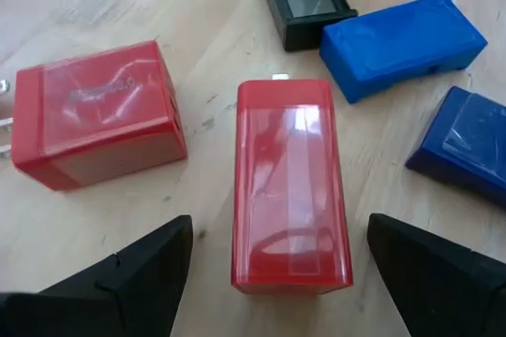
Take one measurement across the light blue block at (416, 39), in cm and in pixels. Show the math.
Real span ≈ 6.5 cm
Opposite edges: (328, 68), (471, 23)
Span in the image = √((471 - 328)² + (68 - 23)²) = 150 px
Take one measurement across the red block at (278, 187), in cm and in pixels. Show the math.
Real span ≈ 2.7 cm
Opposite edges: (234, 187), (342, 187)
Span in the image = 342 - 234 = 108 px
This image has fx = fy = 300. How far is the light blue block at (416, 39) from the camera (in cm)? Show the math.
Depth = focal length · real span / span in the image = 300 · 6.5 / 150 = 13.0 cm
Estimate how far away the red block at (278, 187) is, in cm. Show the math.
Depth = focal length · real span / span in the image = 300 · 2.7 / 108 = 7.5 cm
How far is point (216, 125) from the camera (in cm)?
13.7
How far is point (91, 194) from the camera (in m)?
0.126
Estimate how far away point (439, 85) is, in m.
0.141
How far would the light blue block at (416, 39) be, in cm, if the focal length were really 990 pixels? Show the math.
Depth = focal length · real span / span in the image = 990 · 6.5 / 150 = 42.9 cm
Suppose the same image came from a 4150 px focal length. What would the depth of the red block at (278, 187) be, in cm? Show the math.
Depth = focal length · real span / span in the image = 4150 · 2.7 / 108 = 103.8 cm
